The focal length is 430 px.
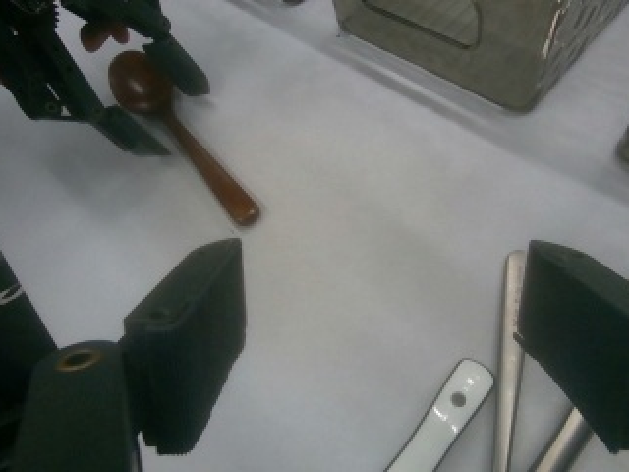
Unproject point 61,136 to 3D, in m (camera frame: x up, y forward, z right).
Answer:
(0.072, 0.320, -0.182)

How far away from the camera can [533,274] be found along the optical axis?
9.1 centimetres

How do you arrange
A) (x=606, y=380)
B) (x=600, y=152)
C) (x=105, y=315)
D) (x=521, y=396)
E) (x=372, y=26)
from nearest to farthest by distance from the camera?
(x=606, y=380) → (x=521, y=396) → (x=600, y=152) → (x=105, y=315) → (x=372, y=26)

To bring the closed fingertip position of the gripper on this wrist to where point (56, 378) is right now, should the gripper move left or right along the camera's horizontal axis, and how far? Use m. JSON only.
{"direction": "left", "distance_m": 0.053}

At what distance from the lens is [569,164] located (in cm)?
21.3

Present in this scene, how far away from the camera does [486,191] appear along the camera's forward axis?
0.218 m

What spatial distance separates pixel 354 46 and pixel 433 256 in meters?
0.165

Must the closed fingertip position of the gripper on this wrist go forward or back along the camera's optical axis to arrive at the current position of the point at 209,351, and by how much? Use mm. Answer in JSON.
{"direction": "back", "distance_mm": 31}

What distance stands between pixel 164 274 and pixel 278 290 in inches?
2.72

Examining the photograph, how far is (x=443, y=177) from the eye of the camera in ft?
0.747

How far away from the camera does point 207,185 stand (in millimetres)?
266

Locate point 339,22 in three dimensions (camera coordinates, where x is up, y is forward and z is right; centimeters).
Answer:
(14.7, 29.3, 1.7)

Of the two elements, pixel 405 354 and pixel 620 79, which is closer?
pixel 405 354

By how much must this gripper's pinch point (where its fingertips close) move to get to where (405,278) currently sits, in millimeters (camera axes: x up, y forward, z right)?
(-14, 97, 29)

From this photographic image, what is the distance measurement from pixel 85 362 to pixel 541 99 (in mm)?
250

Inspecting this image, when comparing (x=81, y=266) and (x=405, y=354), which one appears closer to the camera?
(x=405, y=354)

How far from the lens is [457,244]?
0.686 feet

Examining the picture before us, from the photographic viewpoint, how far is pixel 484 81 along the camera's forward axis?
232 mm

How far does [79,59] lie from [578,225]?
0.383m

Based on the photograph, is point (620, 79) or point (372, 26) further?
point (372, 26)

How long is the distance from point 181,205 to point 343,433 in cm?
16.0

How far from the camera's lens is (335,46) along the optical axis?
295 millimetres

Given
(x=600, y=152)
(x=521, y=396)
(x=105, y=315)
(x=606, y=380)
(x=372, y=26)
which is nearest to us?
(x=606, y=380)

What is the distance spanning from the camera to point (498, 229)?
0.207 m

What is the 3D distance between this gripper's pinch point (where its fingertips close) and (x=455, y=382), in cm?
9.9

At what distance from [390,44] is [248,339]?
199 mm

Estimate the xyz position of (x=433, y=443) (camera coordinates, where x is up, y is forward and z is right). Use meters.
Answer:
(-0.085, 0.172, 0.049)
